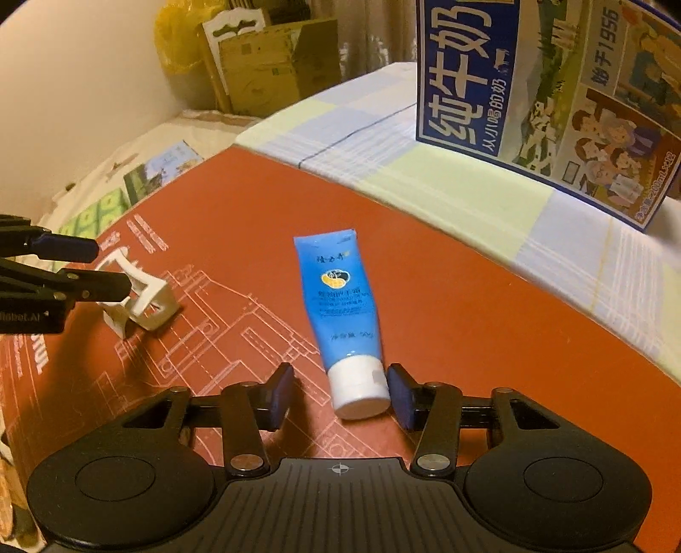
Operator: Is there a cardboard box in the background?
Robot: Yes, there is.
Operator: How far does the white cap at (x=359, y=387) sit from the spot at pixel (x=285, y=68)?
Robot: Around 107.8 cm.
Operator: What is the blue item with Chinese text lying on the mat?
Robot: A squeeze tube of cream
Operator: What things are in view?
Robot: A blue tube with a white cap, a small white object, a milk carton box, an orange-red mat, a checked cloth, a cardboard box, a yellow plastic bag and black robot grippers.
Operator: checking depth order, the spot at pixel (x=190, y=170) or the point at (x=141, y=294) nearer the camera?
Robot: The point at (x=141, y=294).
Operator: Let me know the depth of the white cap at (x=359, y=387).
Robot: Around 12.5 cm.
